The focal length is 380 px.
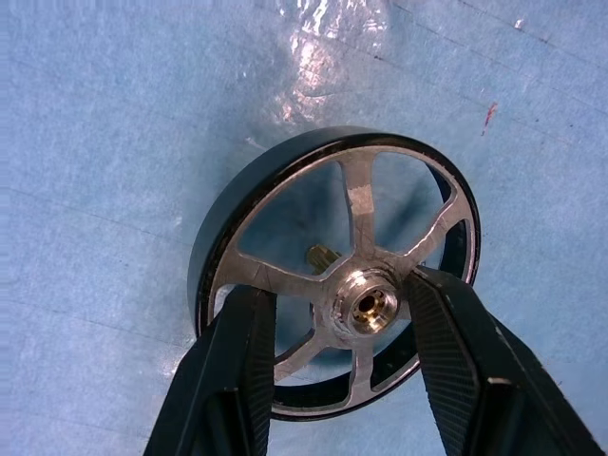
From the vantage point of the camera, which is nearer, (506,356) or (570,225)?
(506,356)

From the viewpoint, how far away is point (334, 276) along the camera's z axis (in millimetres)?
99

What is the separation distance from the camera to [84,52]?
3.95 inches

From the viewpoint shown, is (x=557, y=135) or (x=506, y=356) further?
(x=557, y=135)

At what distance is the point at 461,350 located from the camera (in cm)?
6.8

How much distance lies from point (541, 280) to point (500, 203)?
3.9cm

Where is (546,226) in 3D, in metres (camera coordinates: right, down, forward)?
(0.088, -0.001, 0.135)

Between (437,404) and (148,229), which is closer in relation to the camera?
(437,404)

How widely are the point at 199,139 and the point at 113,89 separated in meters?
0.027

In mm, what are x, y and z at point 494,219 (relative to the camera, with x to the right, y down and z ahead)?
(66, -4, 130)

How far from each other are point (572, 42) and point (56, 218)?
17.4 cm

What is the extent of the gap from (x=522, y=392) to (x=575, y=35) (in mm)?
122

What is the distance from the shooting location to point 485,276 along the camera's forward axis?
0.135 meters

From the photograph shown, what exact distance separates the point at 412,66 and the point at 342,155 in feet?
0.142

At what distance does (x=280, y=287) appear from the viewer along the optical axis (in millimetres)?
98

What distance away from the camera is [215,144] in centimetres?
11.1

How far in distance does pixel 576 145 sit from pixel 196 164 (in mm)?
130

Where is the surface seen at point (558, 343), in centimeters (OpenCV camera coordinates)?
(10.4, 4.6, 15.2)

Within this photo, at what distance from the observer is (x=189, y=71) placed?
105 millimetres

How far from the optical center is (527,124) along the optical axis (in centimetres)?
12.6

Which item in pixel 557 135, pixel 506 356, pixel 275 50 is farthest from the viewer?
pixel 557 135

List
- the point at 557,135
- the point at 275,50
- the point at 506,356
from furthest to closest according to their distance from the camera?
1. the point at 557,135
2. the point at 275,50
3. the point at 506,356

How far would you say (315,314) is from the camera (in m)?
0.103
